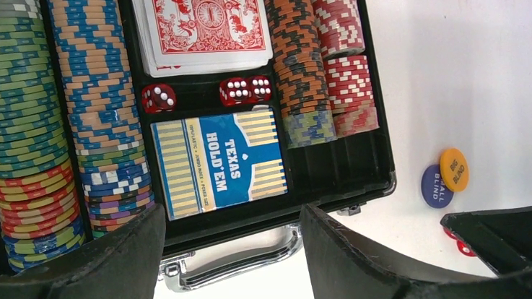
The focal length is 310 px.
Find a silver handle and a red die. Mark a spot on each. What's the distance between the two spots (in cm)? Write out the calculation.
Silver handle: pixel (182, 283), depth ~ 21.9 cm
Red die: pixel (159, 101), depth ~ 20.4 cm
Offset in the image plane ~ 12.6 cm
Depth offset = 21.9 - 20.4 = 1.5 cm
Straight-line distance = sqrt(offset in the image plane**2 + depth offset**2) = sqrt(12.6**2 + 1.5**2) = 12.7 cm
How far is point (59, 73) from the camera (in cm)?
18.3
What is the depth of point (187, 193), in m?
0.21
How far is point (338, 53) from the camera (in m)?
0.25
